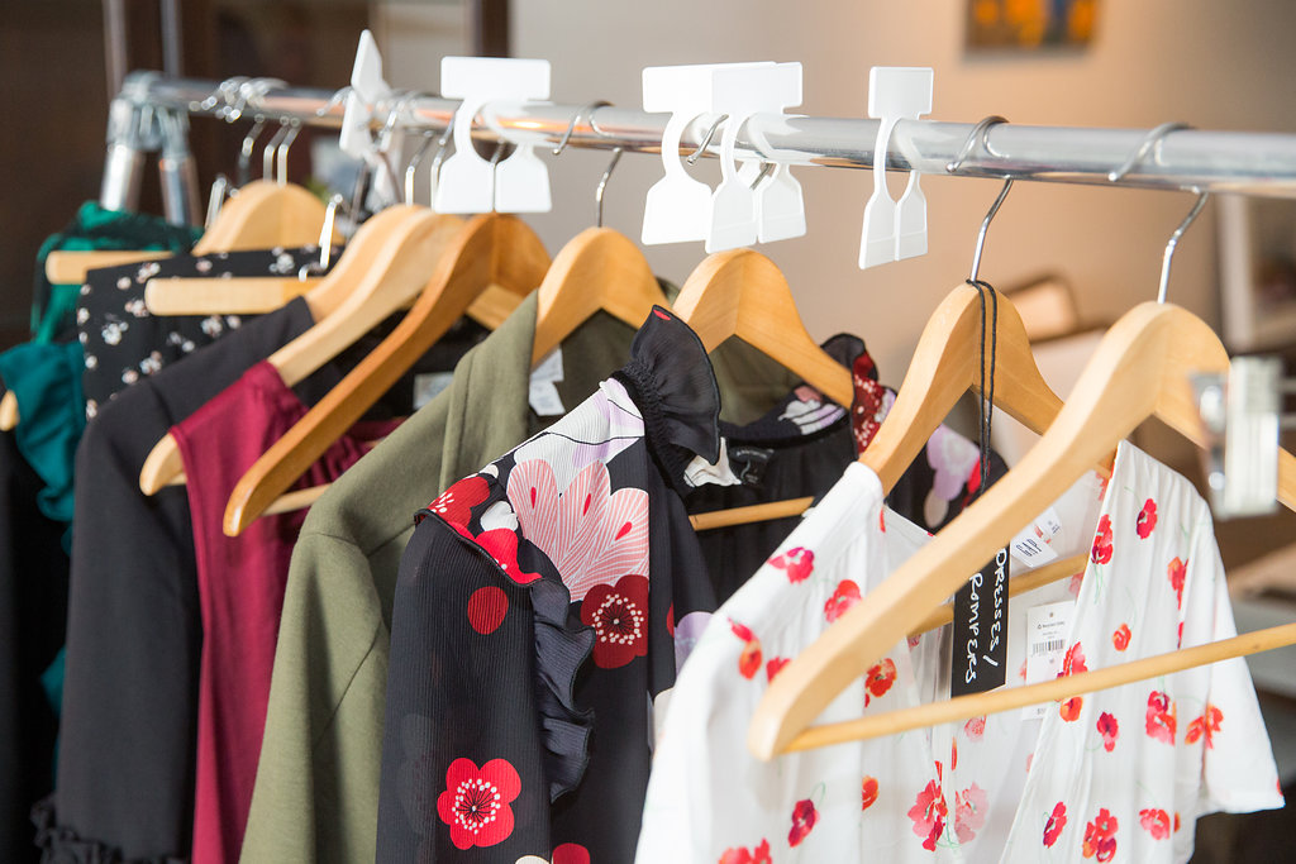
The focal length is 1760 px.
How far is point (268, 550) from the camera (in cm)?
115.8
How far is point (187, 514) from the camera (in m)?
1.16
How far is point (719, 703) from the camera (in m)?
0.84
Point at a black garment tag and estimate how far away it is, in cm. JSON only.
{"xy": [981, 630], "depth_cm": 99.5}
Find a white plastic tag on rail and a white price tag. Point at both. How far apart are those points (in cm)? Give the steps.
White plastic tag on rail: pixel (911, 206), depth ≈ 96.8 cm
White price tag: pixel (1046, 648), depth ≈ 102.7 cm
Difference in the image plane ≈ 26.6 cm
Depth difference = 102.7 - 96.8 = 5.9 cm
Distance = sqrt(difference in the image plane^2 + depth difference^2) = sqrt(26.6^2 + 5.9^2) = 27.2 cm
